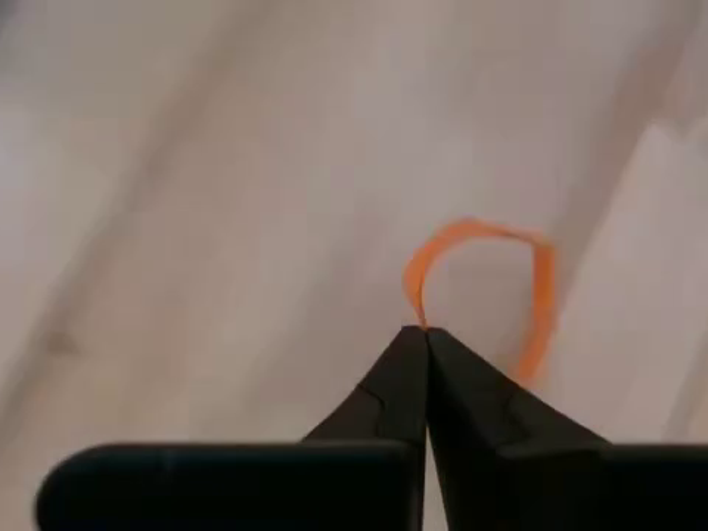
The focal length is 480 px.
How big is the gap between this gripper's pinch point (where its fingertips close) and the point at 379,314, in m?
0.038

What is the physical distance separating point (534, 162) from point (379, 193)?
0.168ft

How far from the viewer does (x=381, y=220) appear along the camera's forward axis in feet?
0.489

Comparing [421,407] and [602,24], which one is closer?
[421,407]

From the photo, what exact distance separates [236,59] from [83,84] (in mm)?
49

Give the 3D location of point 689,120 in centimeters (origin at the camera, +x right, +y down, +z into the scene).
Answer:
(11.2, -4.8, 15.2)

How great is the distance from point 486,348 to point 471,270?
0.080 ft

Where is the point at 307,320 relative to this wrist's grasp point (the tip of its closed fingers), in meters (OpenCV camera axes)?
(-0.030, -0.003, 0.037)

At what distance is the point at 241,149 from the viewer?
0.152 metres

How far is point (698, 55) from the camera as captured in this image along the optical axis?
0.507ft

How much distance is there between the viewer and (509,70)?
0.507ft

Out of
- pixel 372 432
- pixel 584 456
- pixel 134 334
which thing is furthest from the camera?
pixel 134 334

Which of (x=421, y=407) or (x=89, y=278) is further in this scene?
(x=89, y=278)

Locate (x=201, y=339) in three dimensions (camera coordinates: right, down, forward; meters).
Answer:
(-0.046, 0.022, 0.146)

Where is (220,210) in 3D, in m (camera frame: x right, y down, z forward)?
(-0.041, -0.017, 0.150)

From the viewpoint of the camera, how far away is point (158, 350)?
146 millimetres

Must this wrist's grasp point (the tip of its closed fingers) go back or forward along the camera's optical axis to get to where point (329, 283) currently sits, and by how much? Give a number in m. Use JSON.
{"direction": "forward", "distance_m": 0.038}

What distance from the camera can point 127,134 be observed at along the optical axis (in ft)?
0.503

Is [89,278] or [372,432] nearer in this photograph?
[372,432]

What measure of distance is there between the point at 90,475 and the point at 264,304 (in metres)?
0.111

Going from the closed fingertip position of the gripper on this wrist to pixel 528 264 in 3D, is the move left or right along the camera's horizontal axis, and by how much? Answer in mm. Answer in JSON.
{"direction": "right", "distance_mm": 38}

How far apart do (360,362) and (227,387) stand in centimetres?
4.0

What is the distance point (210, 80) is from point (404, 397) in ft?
0.417

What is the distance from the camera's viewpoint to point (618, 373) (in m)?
0.143

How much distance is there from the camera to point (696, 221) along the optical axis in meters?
0.148

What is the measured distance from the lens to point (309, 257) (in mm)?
148

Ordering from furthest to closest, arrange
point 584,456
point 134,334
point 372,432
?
point 134,334 > point 372,432 > point 584,456
